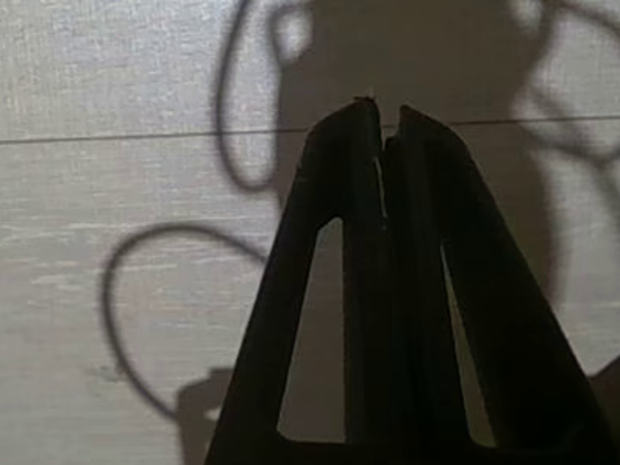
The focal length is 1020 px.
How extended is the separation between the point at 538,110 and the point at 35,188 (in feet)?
0.763

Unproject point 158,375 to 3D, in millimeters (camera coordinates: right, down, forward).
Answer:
(-76, 71, 511)

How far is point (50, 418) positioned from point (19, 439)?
2.2cm

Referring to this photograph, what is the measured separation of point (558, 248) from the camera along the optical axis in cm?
48.2

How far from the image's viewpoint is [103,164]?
46.3 cm

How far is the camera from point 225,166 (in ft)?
1.519

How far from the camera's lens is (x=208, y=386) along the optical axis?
0.516 metres

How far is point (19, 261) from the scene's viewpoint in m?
0.484

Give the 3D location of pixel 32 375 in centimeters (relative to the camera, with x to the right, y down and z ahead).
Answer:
(-14.0, 7.2, 51.1)

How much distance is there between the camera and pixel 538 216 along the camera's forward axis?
0.475 meters

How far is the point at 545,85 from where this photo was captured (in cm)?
44.8

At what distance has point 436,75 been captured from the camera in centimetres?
44.6

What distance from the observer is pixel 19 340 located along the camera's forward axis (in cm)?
50.3

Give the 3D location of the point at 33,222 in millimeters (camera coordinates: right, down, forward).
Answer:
(-131, -5, 475)
